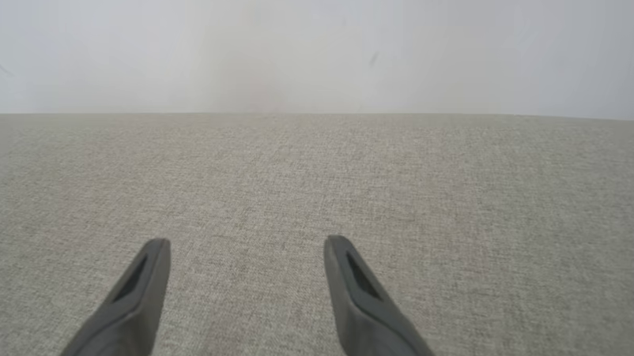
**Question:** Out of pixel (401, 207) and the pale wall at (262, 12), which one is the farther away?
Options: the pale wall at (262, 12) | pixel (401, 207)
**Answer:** the pale wall at (262, 12)

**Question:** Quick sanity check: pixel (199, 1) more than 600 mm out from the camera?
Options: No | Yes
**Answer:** No

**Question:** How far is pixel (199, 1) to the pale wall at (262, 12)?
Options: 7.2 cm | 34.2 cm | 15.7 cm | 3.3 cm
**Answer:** 7.2 cm

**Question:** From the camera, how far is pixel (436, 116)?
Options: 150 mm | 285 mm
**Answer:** 285 mm

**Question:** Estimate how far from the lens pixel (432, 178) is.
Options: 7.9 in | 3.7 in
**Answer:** 7.9 in

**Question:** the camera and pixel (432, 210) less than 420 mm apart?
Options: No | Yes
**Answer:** Yes

